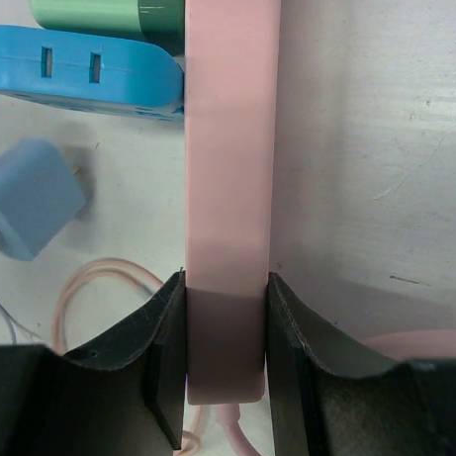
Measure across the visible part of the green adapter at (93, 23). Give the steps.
Real span ~ 4.2 cm
Endpoints: (39, 23), (183, 23)
Span in the image = 183 - 39 = 144 px
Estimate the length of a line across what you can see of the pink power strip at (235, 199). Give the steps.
Real span ~ 2.6 cm
Endpoints: (186, 199), (270, 200)
Span in the image = sqrt((270 - 186)**2 + (200 - 199)**2) = 84 px
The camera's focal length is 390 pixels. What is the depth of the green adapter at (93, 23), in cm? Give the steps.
Depth = focal length * real span / span in the image = 390 * 4.2 / 144 = 11.4 cm
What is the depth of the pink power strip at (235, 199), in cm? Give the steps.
Depth = focal length * real span / span in the image = 390 * 2.6 / 84 = 12.1 cm
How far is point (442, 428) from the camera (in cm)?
3.0
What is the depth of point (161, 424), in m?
0.08
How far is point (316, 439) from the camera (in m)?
0.06
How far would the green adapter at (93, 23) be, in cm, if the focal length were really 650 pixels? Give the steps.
Depth = focal length * real span / span in the image = 650 * 4.2 / 144 = 19.0 cm
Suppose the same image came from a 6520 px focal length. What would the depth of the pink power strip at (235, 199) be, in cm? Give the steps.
Depth = focal length * real span / span in the image = 6520 * 2.6 / 84 = 201.8 cm
